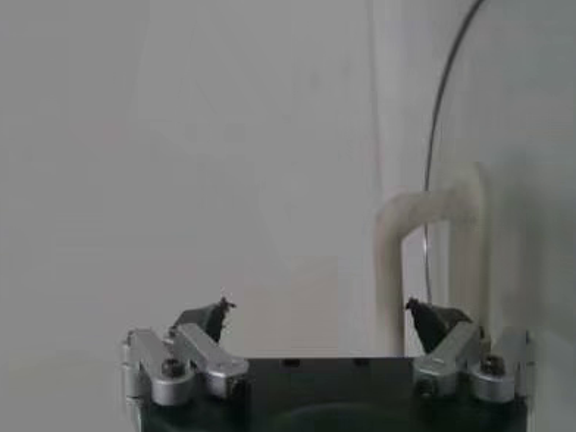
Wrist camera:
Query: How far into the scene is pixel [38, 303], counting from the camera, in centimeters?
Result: 51.4 cm or so.
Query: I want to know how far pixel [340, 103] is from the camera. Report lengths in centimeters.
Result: Roughly 53.5 cm.
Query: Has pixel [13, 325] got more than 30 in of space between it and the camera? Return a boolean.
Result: false
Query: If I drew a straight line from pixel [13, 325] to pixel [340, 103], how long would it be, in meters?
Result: Around 0.422 m.
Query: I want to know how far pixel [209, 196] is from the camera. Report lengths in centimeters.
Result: I'd say 52.9 cm.
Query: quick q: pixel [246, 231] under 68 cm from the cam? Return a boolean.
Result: true
